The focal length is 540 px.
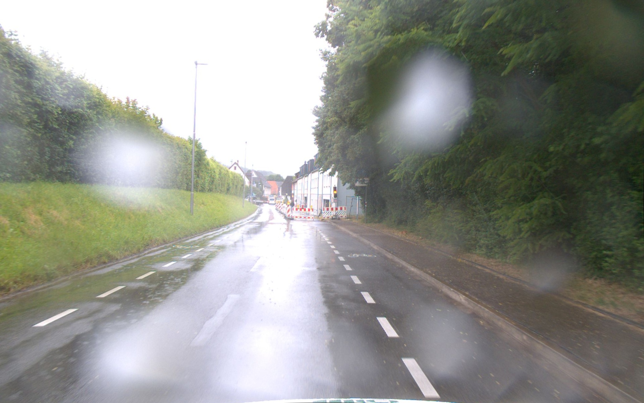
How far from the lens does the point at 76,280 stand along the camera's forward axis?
1091cm

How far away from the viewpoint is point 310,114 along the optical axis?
38939 mm

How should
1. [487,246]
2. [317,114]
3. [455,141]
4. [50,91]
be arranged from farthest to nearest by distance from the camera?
[317,114] → [50,91] → [455,141] → [487,246]

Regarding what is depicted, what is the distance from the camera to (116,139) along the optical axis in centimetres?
2340

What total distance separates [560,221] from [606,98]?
2.50 meters

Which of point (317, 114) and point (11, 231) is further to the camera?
point (317, 114)

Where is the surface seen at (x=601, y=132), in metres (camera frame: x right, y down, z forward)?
(3.81, -0.87, 7.52)

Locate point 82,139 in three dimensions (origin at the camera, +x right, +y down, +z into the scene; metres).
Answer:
(-9.13, -2.10, 20.22)

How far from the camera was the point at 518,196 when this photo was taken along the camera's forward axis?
11.4 m

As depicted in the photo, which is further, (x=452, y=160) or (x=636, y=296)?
(x=452, y=160)

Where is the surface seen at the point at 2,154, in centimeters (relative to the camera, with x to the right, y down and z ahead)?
(-878, -113, 1465)

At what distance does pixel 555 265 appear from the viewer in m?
10.7

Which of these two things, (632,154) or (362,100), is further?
(362,100)

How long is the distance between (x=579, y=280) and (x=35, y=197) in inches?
470

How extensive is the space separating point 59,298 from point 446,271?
24.9ft

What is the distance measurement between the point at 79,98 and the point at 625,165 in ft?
58.6

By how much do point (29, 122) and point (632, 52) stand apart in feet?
50.2

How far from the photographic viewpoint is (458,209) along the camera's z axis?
55.6ft

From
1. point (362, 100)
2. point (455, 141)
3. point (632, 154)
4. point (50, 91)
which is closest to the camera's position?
point (632, 154)

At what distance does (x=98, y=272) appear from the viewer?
11.5 meters

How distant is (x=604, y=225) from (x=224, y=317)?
6.42 m

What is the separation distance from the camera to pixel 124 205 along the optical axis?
64.4 feet

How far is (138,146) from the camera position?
90.9 ft
